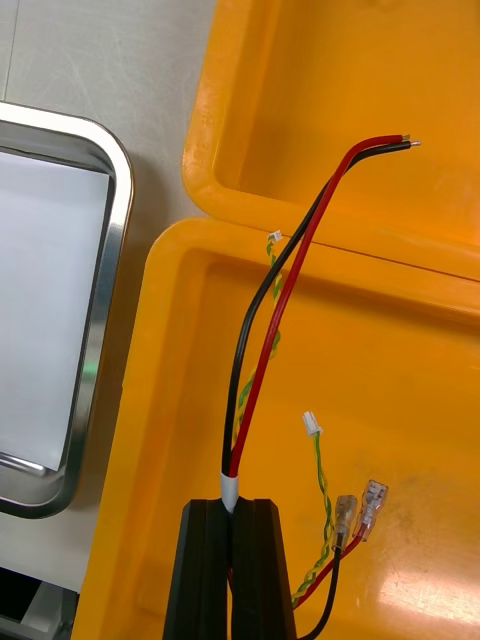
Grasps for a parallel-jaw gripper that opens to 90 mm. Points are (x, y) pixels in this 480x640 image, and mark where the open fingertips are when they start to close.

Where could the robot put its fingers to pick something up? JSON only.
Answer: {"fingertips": [[274, 432], [348, 409]]}

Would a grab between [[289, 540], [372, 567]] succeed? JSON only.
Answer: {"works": true}

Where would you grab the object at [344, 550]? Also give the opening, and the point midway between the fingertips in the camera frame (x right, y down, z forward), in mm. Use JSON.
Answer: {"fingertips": [[305, 540], [381, 551]], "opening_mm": 51, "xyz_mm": [75, 152, 263]}

